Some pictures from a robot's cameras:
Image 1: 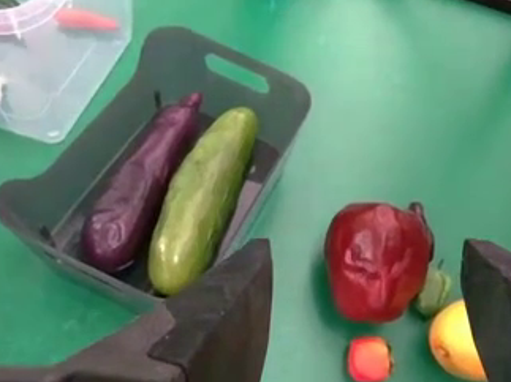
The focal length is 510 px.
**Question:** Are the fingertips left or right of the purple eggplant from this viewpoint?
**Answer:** right

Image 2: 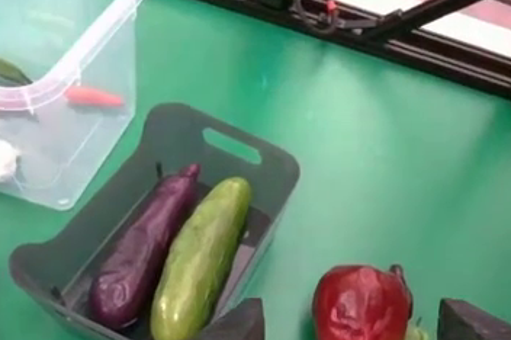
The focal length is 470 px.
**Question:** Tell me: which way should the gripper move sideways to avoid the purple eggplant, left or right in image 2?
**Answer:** right

